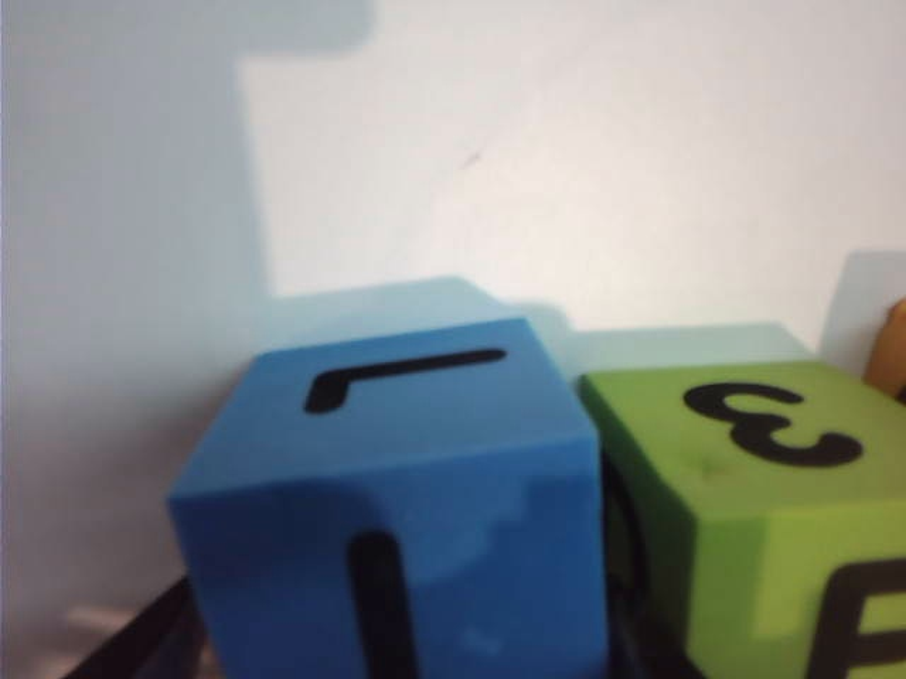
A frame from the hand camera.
* **lateral correction for the green block at pixel (752, 495):** Right
* **Up/down (gripper camera) from the gripper axis to the green block at pixel (752, 495):** Up
